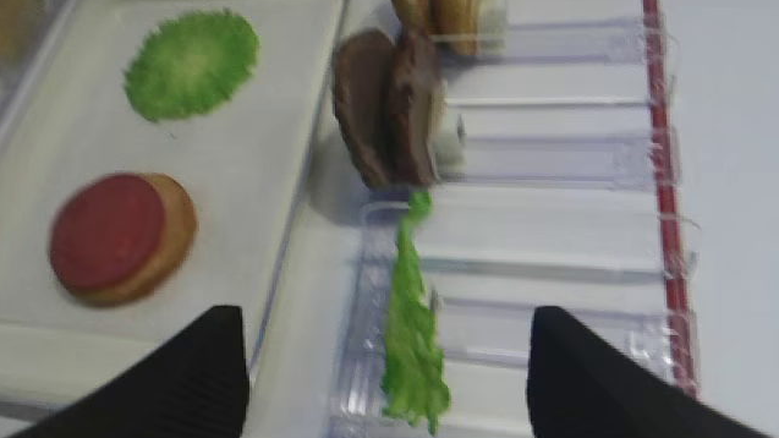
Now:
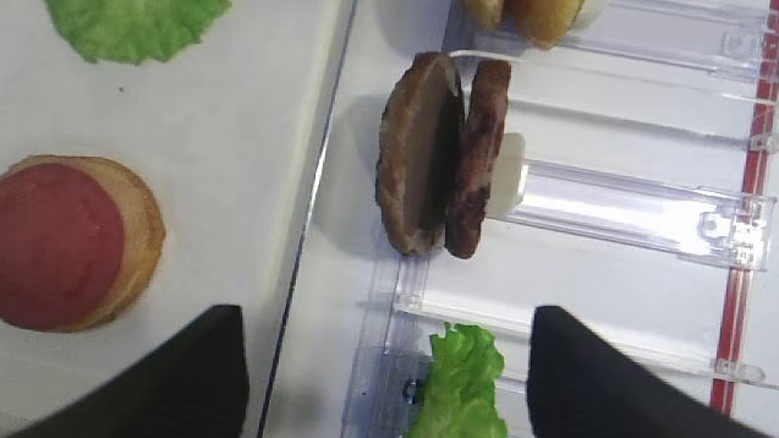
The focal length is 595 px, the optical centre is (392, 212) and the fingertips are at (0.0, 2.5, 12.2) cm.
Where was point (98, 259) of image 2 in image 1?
[143, 234]
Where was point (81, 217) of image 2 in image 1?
[134, 206]
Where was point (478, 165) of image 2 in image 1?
[400, 70]
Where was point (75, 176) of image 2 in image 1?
[133, 181]
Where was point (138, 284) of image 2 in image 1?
[173, 256]
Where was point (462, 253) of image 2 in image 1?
[404, 151]
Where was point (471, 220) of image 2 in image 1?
[399, 105]
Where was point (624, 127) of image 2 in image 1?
[545, 109]
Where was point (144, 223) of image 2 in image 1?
[180, 210]
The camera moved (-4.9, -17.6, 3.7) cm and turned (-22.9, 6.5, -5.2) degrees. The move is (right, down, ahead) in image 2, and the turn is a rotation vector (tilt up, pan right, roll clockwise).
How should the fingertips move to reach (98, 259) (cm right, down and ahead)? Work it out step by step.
In image 1: (143, 234)
Lens distortion: small
Corrected for the turn = (143, 234) rotated by (22.9, -6.5, 5.2) degrees = (45, -51)
Parallax in y = -51 - 259 = -310 px
Pixels from centre = -51 - 212 = -263 px
Depth = (focal length * move down - pixels from centre * move ahead) / parallax = (595 * (-17.6) - (-263) * 3.7) / (-310) = (-10472 - (-973.1)) / (-310) = -9498.9 / (-310) = 30.6 cm
Right of the camera ~ -15.0 cm
Down from the camera ~ 2.4 cm
From the fingertips = (right, down, depth) - fingertips = (-15.0, 2.4, 30.6) - (0.0, 2.5, 12.2) = (-15.0, -0.1, 18.4) cm
Between the fingers? no
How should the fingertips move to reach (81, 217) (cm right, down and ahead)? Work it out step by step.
In image 1: (134, 206)
Lens distortion: small
Corrected for the turn = (134, 206) rotated by (22.9, -6.5, 5.2) degrees = (30, -87)
Parallax in y = -87 - 217 = -304 px
Pixels from centre = -87 - 212 = -299 px
Depth = (focal length * move down - pixels from centre * move ahead) / parallax = (595 * (-17.6) - (-299) * 3.7) / (-304) = (-10472 - (-1106.3)) / (-304) = -9365.7 / (-304) = 30.8 cm
Right of the camera ~ -15.9 cm
Down from the camera ~ 0.2 cm
From the fingertips = (right, down, depth) - fingertips = (-15.9, 0.2, 30.8) - (0.0, 2.5, 12.2) = (-15.9, -2.3, 18.6) cm
Between the fingers? no
